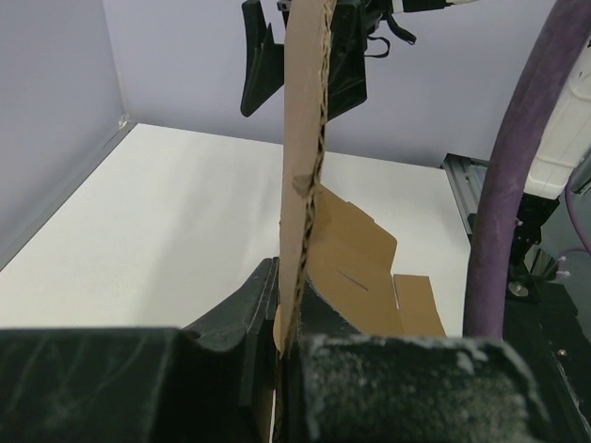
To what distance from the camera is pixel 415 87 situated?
0.748m

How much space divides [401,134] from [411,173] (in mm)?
93

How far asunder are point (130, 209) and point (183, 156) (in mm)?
177

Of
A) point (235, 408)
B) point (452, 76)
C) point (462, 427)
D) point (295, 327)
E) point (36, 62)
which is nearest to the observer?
point (462, 427)

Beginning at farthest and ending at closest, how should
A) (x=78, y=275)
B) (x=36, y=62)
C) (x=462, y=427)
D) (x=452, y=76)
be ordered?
(x=452, y=76) → (x=36, y=62) → (x=78, y=275) → (x=462, y=427)

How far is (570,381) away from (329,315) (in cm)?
54.5

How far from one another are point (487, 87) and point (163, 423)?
85.1cm

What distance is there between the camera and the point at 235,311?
0.292ft

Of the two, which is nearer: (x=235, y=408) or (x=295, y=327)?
(x=235, y=408)

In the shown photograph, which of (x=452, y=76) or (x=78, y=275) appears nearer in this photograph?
(x=78, y=275)

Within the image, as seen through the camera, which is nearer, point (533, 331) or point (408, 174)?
point (533, 331)

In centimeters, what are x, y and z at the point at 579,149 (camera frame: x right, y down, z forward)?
(36.4, -9.3, 46.5)

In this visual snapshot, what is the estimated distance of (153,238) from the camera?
1.895 ft

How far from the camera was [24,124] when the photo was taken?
568 millimetres

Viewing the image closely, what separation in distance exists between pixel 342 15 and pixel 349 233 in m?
0.296

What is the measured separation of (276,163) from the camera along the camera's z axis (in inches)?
30.15

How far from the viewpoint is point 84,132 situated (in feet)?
2.364

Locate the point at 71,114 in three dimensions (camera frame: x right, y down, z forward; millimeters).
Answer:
(-412, -197, 674)

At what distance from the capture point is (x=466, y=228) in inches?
26.77

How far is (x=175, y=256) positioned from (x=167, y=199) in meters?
0.136

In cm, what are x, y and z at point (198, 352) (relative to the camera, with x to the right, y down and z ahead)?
(-1.1, 1.4, 4.1)

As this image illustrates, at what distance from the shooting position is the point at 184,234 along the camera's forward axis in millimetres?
590

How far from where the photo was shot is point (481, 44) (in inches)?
26.80
